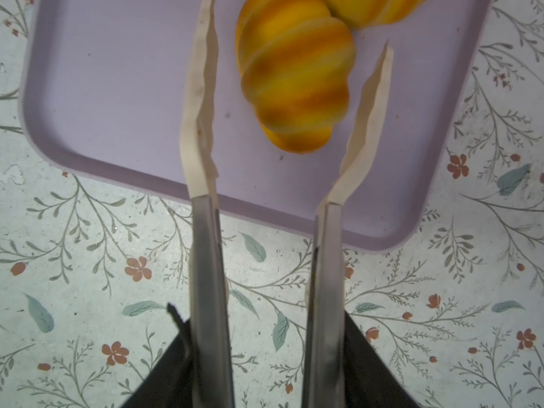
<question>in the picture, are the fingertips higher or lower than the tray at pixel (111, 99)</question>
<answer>lower</answer>
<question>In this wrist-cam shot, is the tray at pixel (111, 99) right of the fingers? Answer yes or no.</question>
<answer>no</answer>
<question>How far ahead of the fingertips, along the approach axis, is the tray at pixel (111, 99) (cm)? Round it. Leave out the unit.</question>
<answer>10</answer>
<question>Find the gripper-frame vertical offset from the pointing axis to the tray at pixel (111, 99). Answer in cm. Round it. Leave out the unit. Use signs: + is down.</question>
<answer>-6</answer>
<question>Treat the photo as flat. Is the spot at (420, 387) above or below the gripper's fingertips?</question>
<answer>below</answer>
